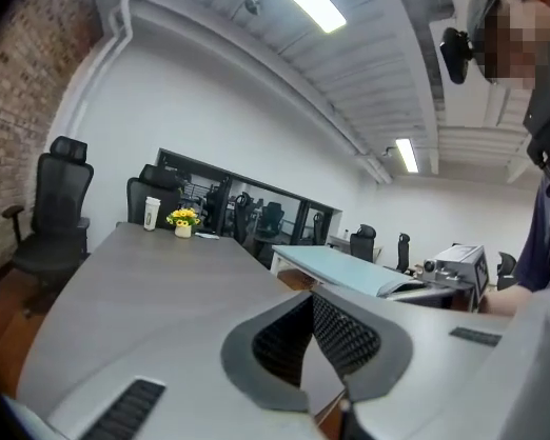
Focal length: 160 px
Estimate the camera's range to point (347, 248).
[A] 1.94 m
[B] 3.00 m
-> B
Give me the depth of point (316, 219).
[A] 1.15 m
[B] 2.45 m
-> B
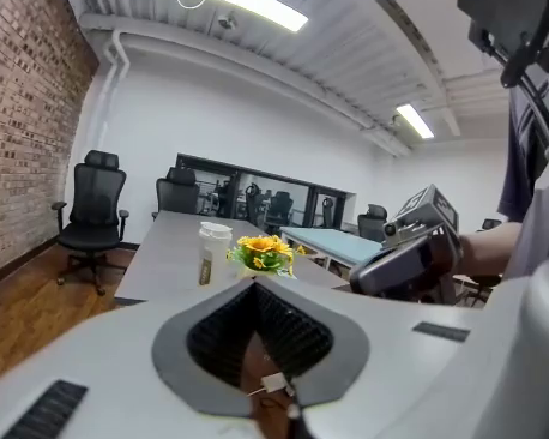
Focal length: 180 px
Estimate the camera's range to point (343, 218).
[A] 6.19 m
[B] 3.88 m
-> B
Give me the depth of point (116, 41).
[A] 0.44 m
[B] 1.27 m
[C] 0.75 m
[D] 2.18 m
-> C
